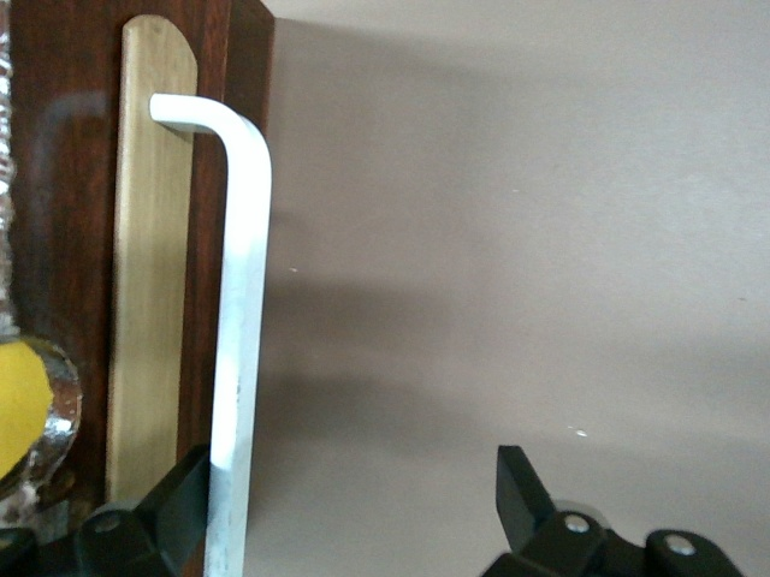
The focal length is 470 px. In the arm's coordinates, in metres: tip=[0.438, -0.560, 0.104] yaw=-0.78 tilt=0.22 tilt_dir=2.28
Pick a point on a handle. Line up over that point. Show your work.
Handle: at (183, 113)
Going straight down, the gripper lands at: (413, 384)
Offset right in the picture: about -0.041 m
Offset up in the picture: about 0.117 m
Picture right, in the arm's axes = (cos(yaw), sin(yaw)) = (cos(-0.78), sin(-0.78)) = (0.711, -0.703)
Picture up, in the arm's axes = (-sin(yaw), cos(yaw)) = (0.703, 0.711)
Move = offset right * picture right + offset up * picture up = -0.041 * (0.711, -0.703) + 0.117 * (0.703, 0.711) = (0.053, 0.112) m
Target = tip + move = (0.438, -0.560) + (0.053, 0.112) = (0.491, -0.448) m
Distance to move = sqrt(0.053^2 + 0.112^2) = 0.124 m
Lined up to begin with (within 0.02 m)? 0.124 >= 0.02, so no
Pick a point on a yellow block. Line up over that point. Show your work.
Yellow block: at (25, 391)
Going straight down, the gripper lands at: (413, 384)
Offset right in the picture: about -0.064 m
Offset up in the picture: about 0.043 m
Picture right, in the arm's axes = (cos(yaw), sin(yaw)) = (cos(-0.78), sin(-0.78)) = (0.711, -0.703)
Picture up, in the arm's axes = (-sin(yaw), cos(yaw)) = (0.703, 0.711)
Move = offset right * picture right + offset up * picture up = -0.064 * (0.711, -0.703) + 0.043 * (0.703, 0.711) = (-0.015, 0.076) m
Target = tip + move = (0.438, -0.560) + (-0.015, 0.076) = (0.423, -0.484) m
Distance to move = sqrt((-0.015)^2 + 0.076^2) = 0.077 m
Lined up to begin with (within 0.02 m)? 0.077 >= 0.02, so no
